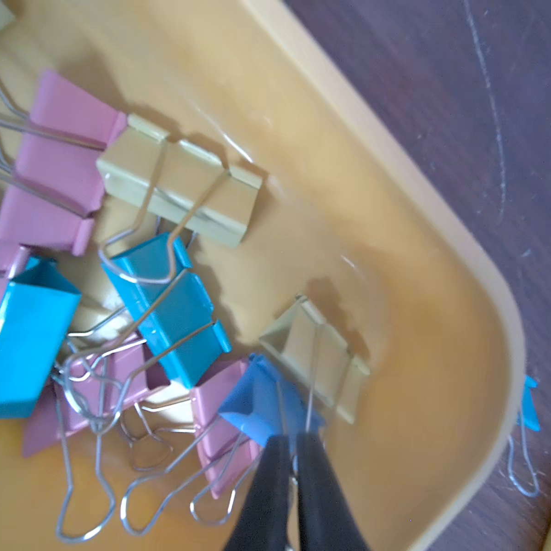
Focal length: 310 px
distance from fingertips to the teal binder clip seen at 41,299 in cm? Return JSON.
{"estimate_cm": 9.6}
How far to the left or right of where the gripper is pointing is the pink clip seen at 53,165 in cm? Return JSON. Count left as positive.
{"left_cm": 7.8}
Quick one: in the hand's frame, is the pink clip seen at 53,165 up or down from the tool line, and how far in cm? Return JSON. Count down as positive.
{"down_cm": -7.3}
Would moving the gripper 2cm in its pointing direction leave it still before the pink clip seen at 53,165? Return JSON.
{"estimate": true}
